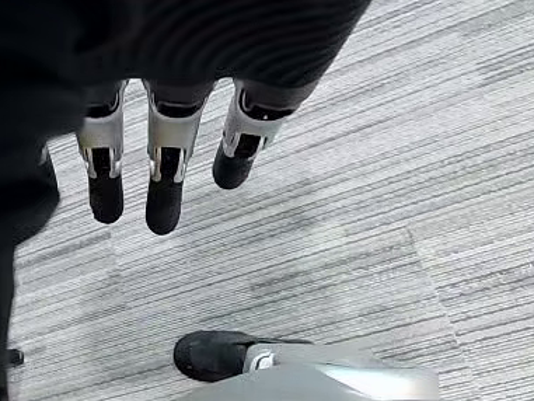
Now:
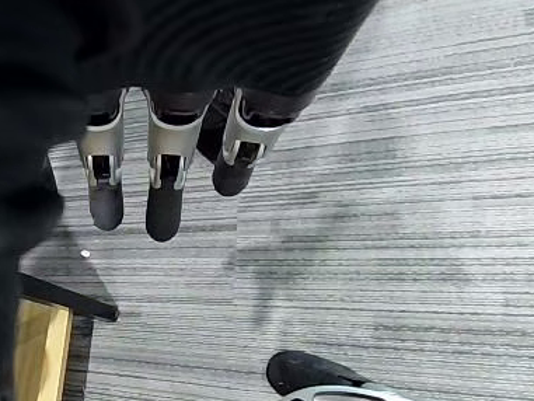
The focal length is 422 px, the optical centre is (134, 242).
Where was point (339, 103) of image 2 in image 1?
hidden
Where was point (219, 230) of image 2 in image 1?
[97, 242]
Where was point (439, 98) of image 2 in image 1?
hidden
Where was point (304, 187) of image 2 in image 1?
hidden
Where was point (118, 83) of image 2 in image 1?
on the gripper
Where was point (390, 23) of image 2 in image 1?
hidden
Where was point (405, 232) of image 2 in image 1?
[252, 196]
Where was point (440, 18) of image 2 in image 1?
hidden
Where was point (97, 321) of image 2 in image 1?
[6, 369]
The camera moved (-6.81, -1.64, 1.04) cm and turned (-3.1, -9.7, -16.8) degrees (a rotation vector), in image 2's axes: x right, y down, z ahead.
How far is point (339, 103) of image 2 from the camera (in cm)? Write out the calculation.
Same point in image 1: hidden, so can't triangulate
Depth: about 60.5 cm
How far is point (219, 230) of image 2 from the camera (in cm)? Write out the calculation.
Same point in image 1: (97, 242)
Lens distortion: small
Without the rotation = (97, 242) rotated by (3.1, 9.7, 16.8) degrees = (173, 219)
Shift in x = 173 - 219 = -46 px
Pixels from centre = 173 - 134 = 39 px
Depth = (focal length * move right - pixels from centre * move ahead) / shift = (422 * (-6.81) - 39 * 1.04) / (-46) = (-2873.82 - 40.56) / (-46) = -2914.38 / (-46) = 63.4 cm
